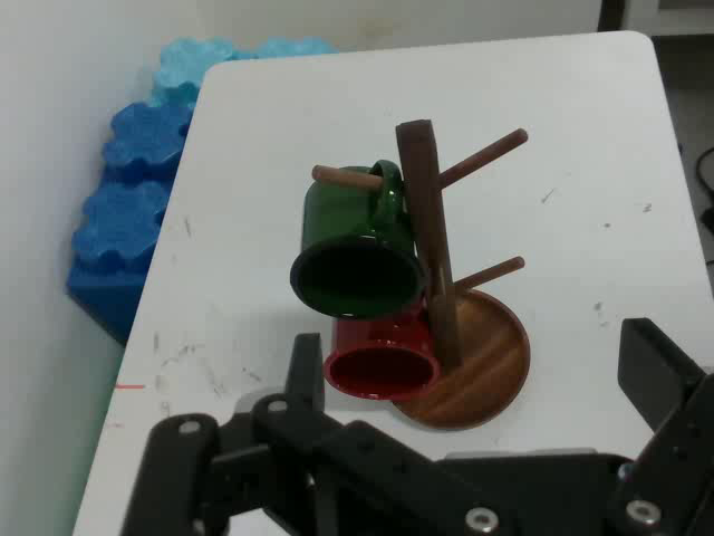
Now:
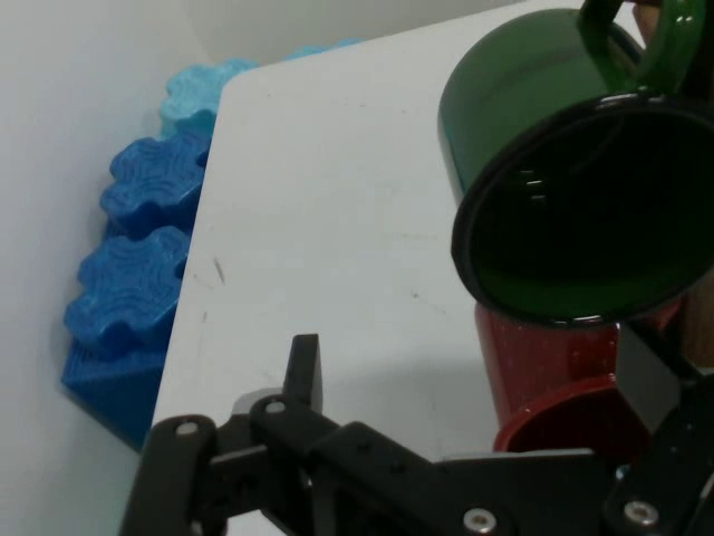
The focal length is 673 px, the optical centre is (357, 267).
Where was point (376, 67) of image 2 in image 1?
[323, 79]
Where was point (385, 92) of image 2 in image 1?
[326, 103]
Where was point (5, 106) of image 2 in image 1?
[38, 77]
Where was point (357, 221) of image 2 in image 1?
[288, 205]
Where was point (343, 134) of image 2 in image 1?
[289, 133]
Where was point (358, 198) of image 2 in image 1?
[292, 187]
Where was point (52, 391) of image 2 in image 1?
[59, 291]
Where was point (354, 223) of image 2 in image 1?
[285, 206]
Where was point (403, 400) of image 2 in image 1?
[295, 333]
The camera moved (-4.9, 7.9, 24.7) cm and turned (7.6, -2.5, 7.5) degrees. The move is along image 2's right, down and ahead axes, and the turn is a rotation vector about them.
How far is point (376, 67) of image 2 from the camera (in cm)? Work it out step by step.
Match in image 1: (323, 79)
Lens distortion: small
Corrected for the turn = (323, 79) rotated by (-7.6, 2.5, -7.5) degrees = (335, 176)
Shift in y = 176 - 67 = 109 px
Pixels from centre = 176 - 267 = -91 px
Depth = (focal length × move down - pixels from centre × move ahead) / shift = (673 × 7.9 - (-91) × 24.7) / 109 = (5316.7 - (-2247.7)) / 109 = 7564.4 / 109 = 69.4 cm
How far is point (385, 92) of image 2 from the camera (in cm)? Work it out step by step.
Match in image 1: (326, 103)
Lens distortion: small
Corrected for the turn = (326, 103) rotated by (-7.6, 2.5, -7.5) degrees = (341, 198)
Shift in y = 198 - 92 = 106 px
Pixels from centre = 198 - 267 = -69 px
Depth = (focal length × move down - pixels from centre × move ahead) / shift = (673 × 7.9 - (-69) × 24.7) / 106 = (5316.7 - (-1704.3)) / 106 = 7021 / 106 = 66.2 cm
